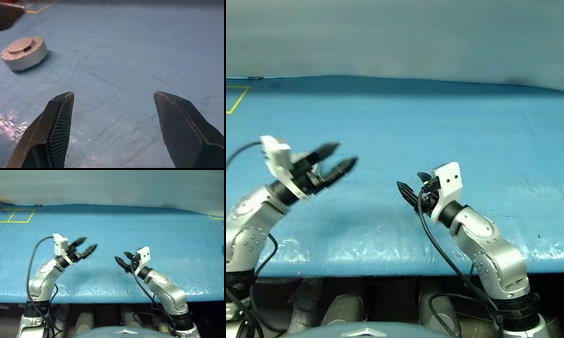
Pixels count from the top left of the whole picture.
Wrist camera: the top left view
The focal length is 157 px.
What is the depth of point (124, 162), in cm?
16.7
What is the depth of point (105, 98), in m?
0.237
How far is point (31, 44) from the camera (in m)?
0.314
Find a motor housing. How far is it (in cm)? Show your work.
Pixel: (24, 53)
Edge pixels: (4, 62), (45, 44)
Span in the image = sqrt((45 - 4)^2 + (62 - 44)^2) = 45 px
True span ≈ 8.8 cm
Depth = focal length * true span / span in the image = 157 * 8.8 / 45 = 30.7 cm
